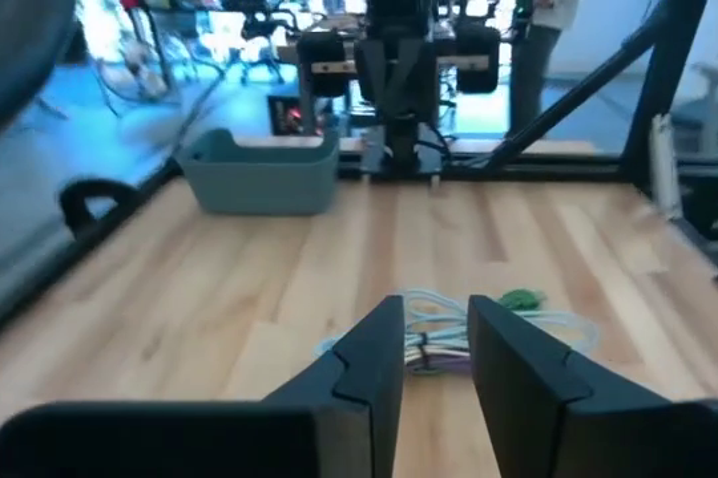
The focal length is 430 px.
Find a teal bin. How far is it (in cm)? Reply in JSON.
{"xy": [261, 181], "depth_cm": 56.4}
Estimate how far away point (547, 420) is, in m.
0.06
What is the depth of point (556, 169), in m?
0.69
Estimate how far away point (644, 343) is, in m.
0.40
